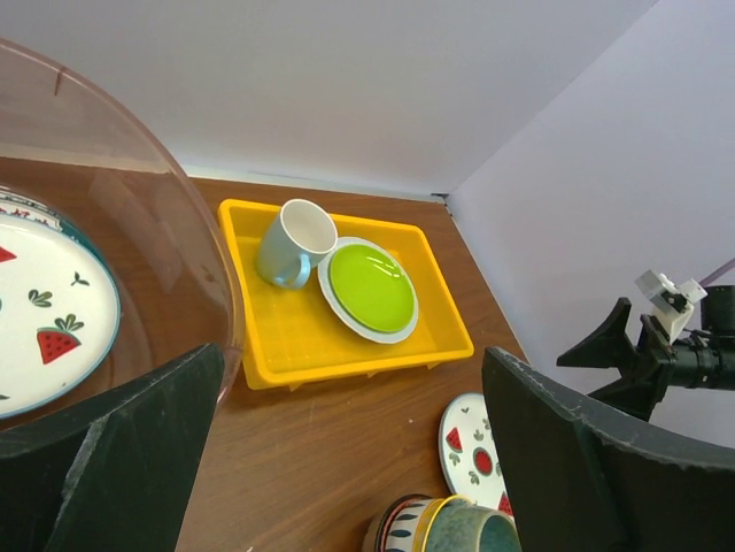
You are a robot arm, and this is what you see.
how much distance between gripper fingers and the white plate at (60, 309)
No need to be exact. Say it as you would aloud. Thirty-eight centimetres.
